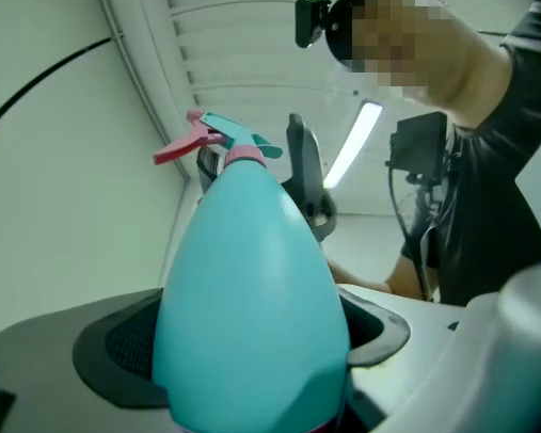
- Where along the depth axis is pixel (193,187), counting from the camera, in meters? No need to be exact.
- 1.99 m
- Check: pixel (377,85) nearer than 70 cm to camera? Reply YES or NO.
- NO
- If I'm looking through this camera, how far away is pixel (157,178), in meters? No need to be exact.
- 1.33 m
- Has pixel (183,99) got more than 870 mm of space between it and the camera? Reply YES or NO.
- YES
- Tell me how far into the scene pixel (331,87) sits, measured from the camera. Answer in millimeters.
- 1294 mm
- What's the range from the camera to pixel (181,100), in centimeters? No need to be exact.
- 119 cm
